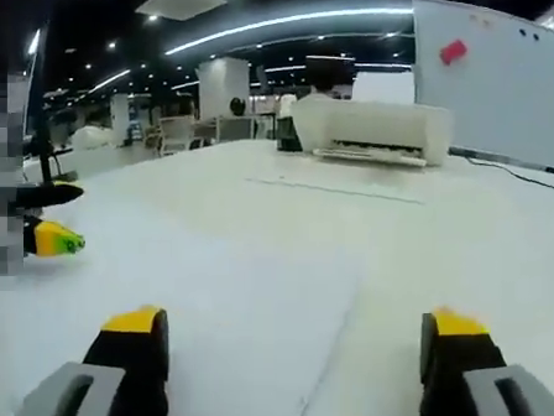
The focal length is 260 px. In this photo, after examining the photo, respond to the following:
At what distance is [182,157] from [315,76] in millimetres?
2457

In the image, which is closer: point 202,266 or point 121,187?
point 202,266

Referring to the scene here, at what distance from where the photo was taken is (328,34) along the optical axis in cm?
409.5

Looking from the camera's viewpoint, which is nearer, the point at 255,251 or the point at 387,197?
the point at 255,251

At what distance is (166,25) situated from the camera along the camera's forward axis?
3.060 meters

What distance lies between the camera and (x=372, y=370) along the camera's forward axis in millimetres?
100

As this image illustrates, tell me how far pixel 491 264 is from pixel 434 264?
0.058 meters

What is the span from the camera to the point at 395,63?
4321mm

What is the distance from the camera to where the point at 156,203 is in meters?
0.344

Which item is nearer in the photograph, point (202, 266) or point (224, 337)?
point (224, 337)

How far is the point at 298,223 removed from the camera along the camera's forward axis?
0.271 m

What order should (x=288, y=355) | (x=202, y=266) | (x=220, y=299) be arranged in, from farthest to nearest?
(x=202, y=266), (x=220, y=299), (x=288, y=355)

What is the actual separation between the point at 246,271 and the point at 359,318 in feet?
0.294

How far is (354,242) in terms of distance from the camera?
0.740 ft

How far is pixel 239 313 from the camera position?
0.146 meters

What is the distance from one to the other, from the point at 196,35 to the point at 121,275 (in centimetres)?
477.2

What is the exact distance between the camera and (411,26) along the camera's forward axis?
3.273 meters

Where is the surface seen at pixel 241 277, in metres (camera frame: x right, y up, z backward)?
(-0.026, -0.050, -0.182)

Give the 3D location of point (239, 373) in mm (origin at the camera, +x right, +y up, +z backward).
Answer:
(-19, -78, -105)

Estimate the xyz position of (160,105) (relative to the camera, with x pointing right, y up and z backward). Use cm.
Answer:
(-244.5, 207.0, -470.4)

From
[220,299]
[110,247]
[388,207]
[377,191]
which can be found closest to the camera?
[220,299]

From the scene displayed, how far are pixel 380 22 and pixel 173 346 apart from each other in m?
4.938

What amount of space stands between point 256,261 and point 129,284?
10.3 cm
